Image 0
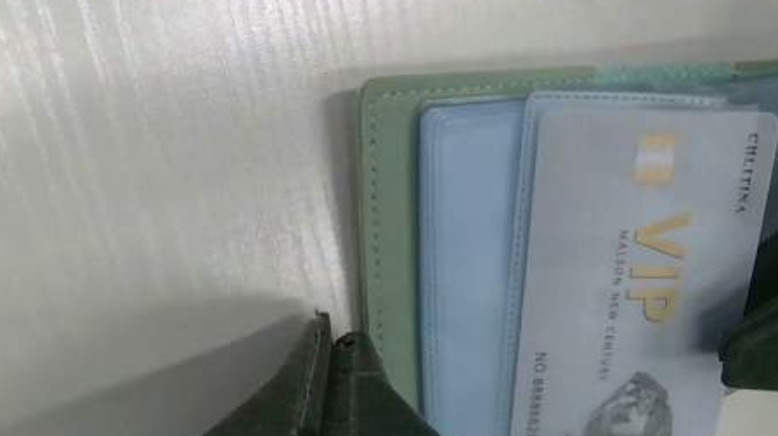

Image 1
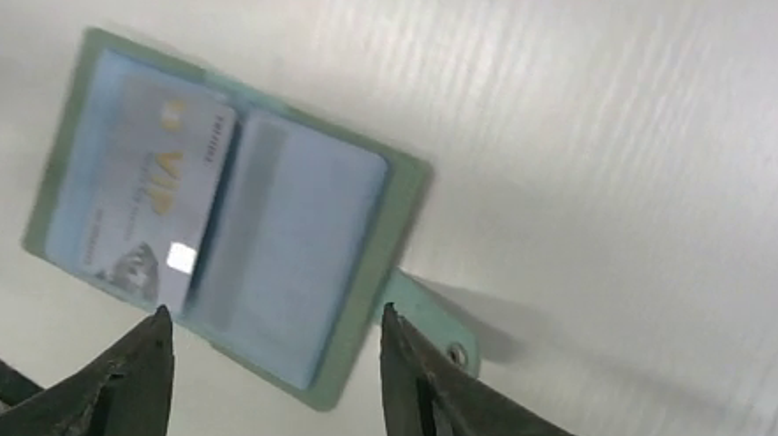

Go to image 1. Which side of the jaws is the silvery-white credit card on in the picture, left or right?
left
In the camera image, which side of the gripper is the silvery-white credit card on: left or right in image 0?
right
